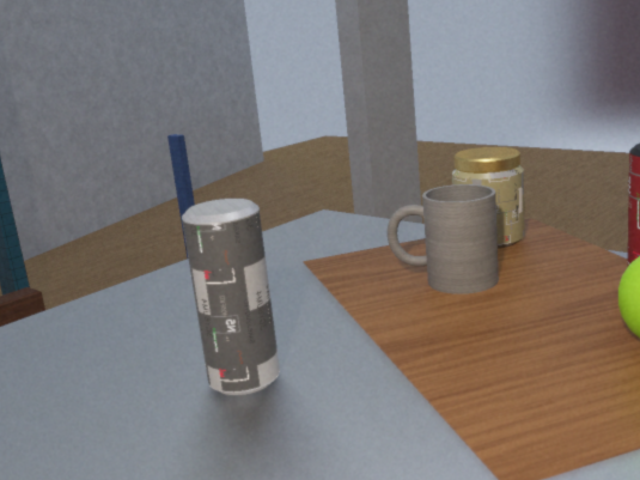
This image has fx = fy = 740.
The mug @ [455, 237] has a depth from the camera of 65.5 cm.
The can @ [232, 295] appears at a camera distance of 51.2 cm.
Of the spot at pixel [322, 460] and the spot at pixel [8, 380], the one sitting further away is the spot at pixel [8, 380].
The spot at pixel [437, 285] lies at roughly 68.2 cm from the camera.
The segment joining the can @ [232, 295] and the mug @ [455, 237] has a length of 23.4 cm.
